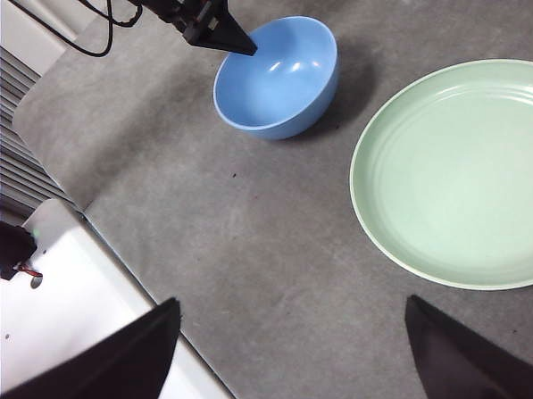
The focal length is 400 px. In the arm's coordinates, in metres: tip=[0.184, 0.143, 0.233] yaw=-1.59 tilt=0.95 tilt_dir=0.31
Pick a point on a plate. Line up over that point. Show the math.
Plate: at (469, 170)
Going straight down, the gripper lands at: (413, 386)
Error right in the picture ≈ 0.069 m
Error up in the picture ≈ 0.162 m
Picture right, in the arm's axes = (cos(yaw), sin(yaw)) = (cos(-1.59), sin(-1.59)) = (-0.019, -1.000)
Picture up, in the arm's axes = (-sin(yaw), cos(yaw)) = (1.000, -0.019)
Move = error right · picture right + error up · picture up = 0.069 · (-0.019, -1.000) + 0.162 · (1.000, -0.019) = (0.161, -0.072) m
Goal = tip + move = (0.184, 0.143) + (0.161, -0.072) = (0.345, 0.071) m
Distance to move = √(0.161² + (-0.072)²) = 0.176 m
Lined up before the move (within 0.02 m)? 0.176 ≥ 0.02, so no
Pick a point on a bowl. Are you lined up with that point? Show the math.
Bowl: at (278, 75)
Going straight down, the gripper lands at: (413, 386)
Error right in the picture ≈ -0.101 m
Error up in the picture ≈ 0.326 m
Picture right, in the arm's axes = (cos(yaw), sin(yaw)) = (cos(-1.59), sin(-1.59)) = (-0.019, -1.000)
Picture up, in the arm's axes = (-sin(yaw), cos(yaw)) = (1.000, -0.019)
Move = error right · picture right + error up · picture up = -0.101 · (-0.019, -1.000) + 0.326 · (1.000, -0.019) = (0.328, 0.095) m
Goal = tip + move = (0.184, 0.143) + (0.328, 0.095) = (0.512, 0.238) m
Distance to move = √(0.328² + 0.095²) = 0.341 m
Lined up (within 0.02 m)? 0.341 ≥ 0.02, so no
